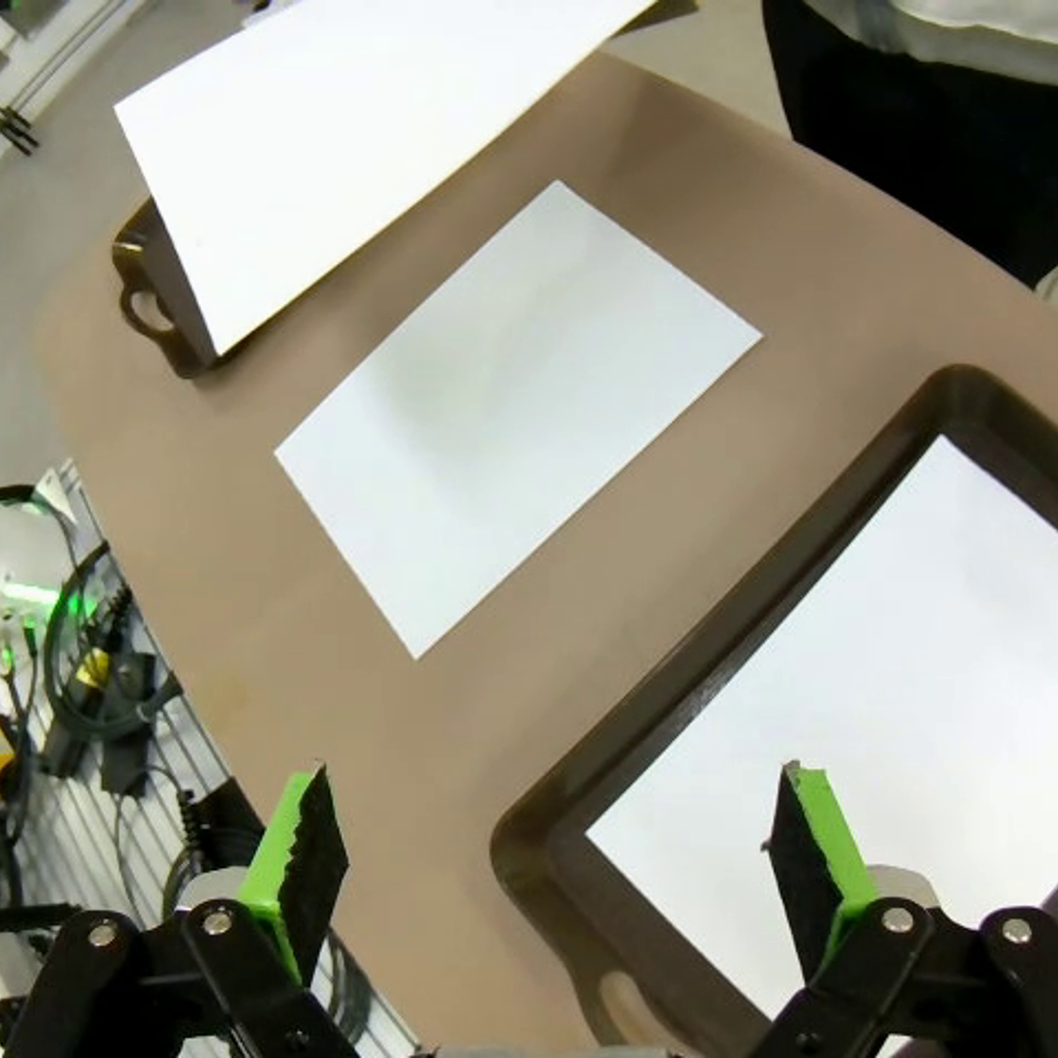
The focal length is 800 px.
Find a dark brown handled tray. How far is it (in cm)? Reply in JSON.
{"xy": [585, 909], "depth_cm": 41.0}
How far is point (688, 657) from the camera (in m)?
0.412
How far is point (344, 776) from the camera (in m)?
0.484
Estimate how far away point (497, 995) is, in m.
0.416
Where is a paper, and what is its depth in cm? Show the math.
Position in the image: (560, 351)
Edges: (343, 552), (659, 258)
Span in pixels = sqrt((659 - 343)**2 + (552 - 258)**2) = 432 px
True span ~ 29.2 cm
Distance = focal length * true span / span in pixels = 800 * 29.2 / 432 = 54.1 cm
